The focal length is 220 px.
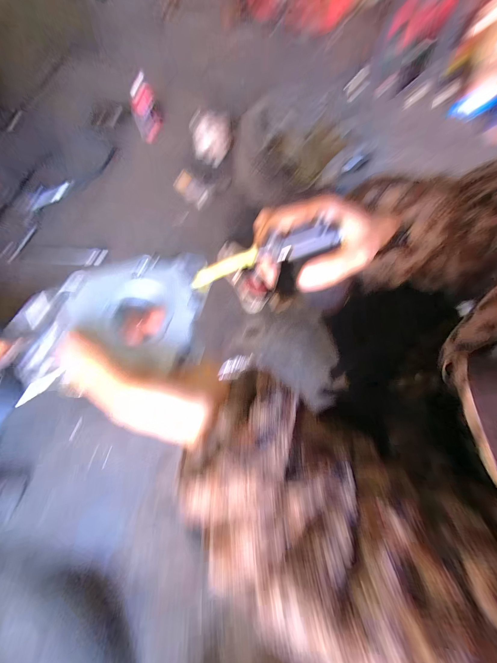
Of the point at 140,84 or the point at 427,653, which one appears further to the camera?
the point at 140,84

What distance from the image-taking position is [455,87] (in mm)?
1376

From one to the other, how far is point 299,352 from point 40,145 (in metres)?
1.486

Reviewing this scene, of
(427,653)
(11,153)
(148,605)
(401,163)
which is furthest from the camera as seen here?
(401,163)

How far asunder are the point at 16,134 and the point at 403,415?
175.4cm

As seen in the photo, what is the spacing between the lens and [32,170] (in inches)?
41.20

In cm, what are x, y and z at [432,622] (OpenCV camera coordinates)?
(11.1, 17.5, 13.4)

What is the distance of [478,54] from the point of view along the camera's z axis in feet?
4.320

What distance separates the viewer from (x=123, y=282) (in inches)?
7.90

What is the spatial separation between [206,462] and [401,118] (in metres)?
2.275

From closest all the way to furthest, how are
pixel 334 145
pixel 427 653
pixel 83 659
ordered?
pixel 427 653, pixel 83 659, pixel 334 145

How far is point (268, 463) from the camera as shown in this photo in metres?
0.147

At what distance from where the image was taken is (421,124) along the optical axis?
1483 millimetres

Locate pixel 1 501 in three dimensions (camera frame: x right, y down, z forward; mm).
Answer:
(-587, 402, 526)

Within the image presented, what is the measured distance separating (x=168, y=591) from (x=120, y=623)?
4.57 inches

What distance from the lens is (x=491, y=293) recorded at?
20.7cm

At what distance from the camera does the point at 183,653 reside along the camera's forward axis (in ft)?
1.755

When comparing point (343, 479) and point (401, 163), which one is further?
point (401, 163)

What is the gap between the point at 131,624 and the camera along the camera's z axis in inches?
21.69

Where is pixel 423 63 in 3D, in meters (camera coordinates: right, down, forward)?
(1.102, -1.690, 1.400)

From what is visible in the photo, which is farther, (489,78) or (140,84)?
(489,78)

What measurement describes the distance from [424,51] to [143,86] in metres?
1.731

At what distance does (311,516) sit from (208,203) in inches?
43.49
